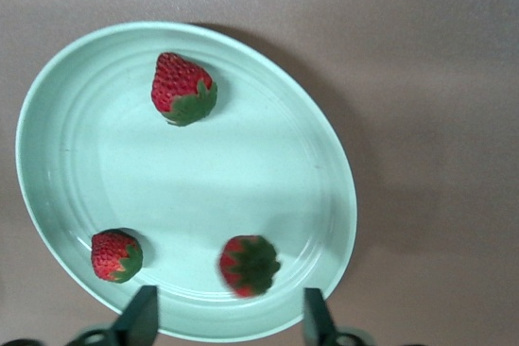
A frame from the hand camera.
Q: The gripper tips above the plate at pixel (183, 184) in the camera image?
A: No.
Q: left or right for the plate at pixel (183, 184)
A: It's left for the plate.
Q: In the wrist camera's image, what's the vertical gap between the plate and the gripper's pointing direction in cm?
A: Nudge it 5.3 cm up.
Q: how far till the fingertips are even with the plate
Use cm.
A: About 6.5 cm, forward only.
